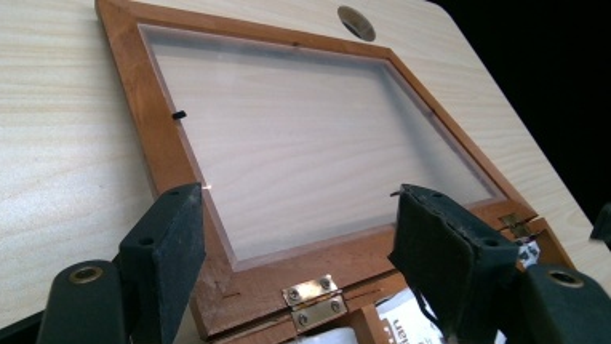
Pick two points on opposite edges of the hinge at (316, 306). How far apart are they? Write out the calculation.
Real span ≈ 1.5 cm
Edges: (307, 282), (323, 322)
Apparent span = √((323 − 307)² + (322 − 282)²) = 43 px
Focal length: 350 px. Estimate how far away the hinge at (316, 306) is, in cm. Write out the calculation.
Depth = focal length × real span / apparent span = 350 × 1.5 / 43 = 12.2 cm
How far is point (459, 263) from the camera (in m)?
0.072
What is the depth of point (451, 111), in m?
0.376
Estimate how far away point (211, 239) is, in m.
0.129
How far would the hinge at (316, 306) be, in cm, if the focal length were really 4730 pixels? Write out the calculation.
Depth = focal length × real span / apparent span = 4730 × 1.5 / 43 = 165.0 cm
